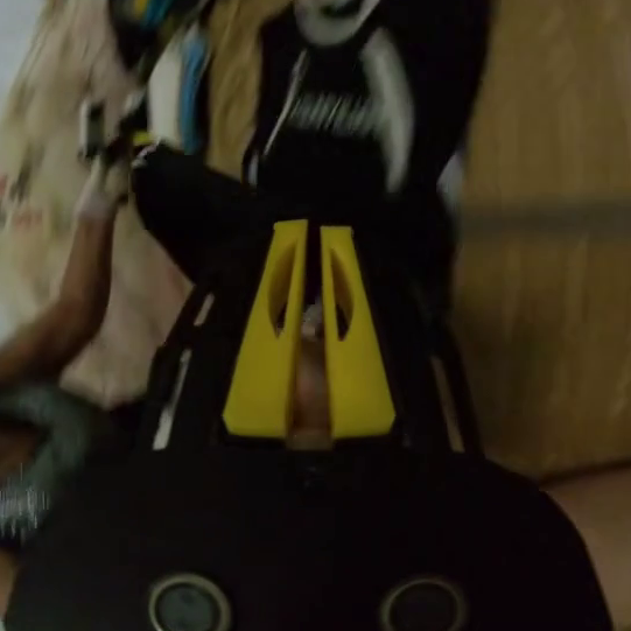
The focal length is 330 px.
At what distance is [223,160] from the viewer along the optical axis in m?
0.828

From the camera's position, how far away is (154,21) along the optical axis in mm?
901

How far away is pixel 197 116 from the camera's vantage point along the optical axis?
87.7 cm

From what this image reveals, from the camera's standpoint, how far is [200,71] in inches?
30.73

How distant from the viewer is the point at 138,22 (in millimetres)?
898
